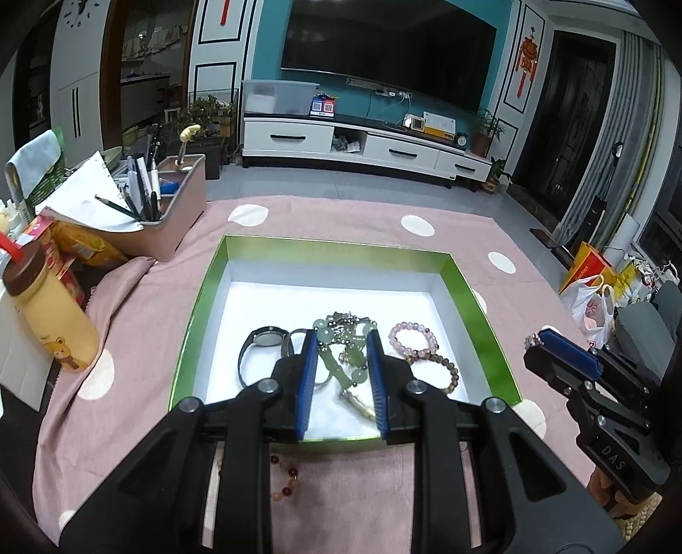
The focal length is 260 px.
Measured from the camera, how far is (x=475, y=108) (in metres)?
1.78

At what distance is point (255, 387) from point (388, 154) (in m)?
1.95

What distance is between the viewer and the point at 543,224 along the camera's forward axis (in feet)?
6.69

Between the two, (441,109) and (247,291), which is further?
(441,109)

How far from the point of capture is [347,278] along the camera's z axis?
0.33 meters

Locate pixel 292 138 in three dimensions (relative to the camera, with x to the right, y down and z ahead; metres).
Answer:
(-0.323, -0.877, 1.577)

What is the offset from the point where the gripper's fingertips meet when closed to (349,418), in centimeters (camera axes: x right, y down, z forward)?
(0.8, 10.2, 8.4)

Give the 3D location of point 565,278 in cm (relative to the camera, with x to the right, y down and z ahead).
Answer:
(160.6, 6.1, 136.2)

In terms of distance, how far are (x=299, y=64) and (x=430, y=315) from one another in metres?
1.92

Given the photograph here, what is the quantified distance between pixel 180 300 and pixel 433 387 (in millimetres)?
303

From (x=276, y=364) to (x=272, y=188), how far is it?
5.049ft

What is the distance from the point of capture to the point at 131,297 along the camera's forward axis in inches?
10.16

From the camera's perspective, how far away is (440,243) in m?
0.48

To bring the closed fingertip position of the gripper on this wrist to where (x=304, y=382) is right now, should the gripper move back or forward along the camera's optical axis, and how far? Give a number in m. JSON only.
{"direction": "back", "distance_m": 0.045}

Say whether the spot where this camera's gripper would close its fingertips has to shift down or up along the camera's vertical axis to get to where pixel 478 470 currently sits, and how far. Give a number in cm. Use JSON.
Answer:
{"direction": "down", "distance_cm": 2.4}

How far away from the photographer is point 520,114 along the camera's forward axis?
1.85 meters

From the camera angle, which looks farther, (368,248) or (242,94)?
(242,94)

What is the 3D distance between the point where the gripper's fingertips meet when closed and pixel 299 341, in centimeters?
14.9

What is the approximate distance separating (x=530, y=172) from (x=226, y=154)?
3055 millimetres

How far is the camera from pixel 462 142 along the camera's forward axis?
191.3 cm

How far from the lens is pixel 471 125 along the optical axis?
76.13 inches

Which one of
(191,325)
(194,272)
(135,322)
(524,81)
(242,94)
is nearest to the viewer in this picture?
(191,325)

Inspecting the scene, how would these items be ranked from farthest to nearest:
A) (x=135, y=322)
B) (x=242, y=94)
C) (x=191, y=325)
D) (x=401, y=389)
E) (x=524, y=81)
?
(x=524, y=81), (x=242, y=94), (x=135, y=322), (x=191, y=325), (x=401, y=389)

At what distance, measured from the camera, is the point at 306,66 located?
56.71 inches

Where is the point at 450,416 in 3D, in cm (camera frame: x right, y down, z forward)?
(3.3, 4.3, 6.4)

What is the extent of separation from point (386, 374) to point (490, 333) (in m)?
0.20

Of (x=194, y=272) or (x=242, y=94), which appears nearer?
(x=194, y=272)
